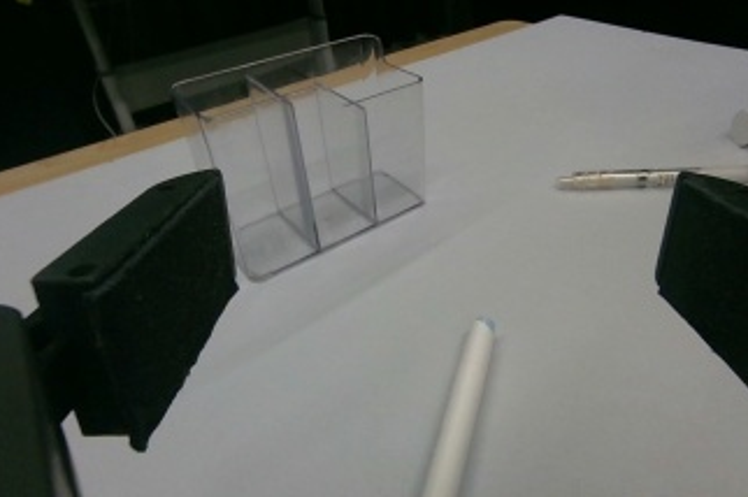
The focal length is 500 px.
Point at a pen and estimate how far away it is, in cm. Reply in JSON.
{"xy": [612, 177], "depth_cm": 34.0}
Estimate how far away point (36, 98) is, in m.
1.57
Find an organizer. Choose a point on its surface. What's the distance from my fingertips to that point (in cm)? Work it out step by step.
Where the fingertips would meet: pixel (454, 247), depth ≈ 11.2 cm
Organizer: pixel (307, 117), depth ≈ 25.5 cm
Forward = object depth - fingertip depth = 25.5 - 11.2 = 14.3 cm
Right of the fingertips ≈ -6.1 cm
Down from the fingertips ≈ -5.7 cm
Total distance = √(forward² + right² + down²) = √(14.3² + (-6.1)² + (-5.7)²) = 16.6 cm
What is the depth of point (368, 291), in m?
0.27
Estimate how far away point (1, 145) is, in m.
1.60
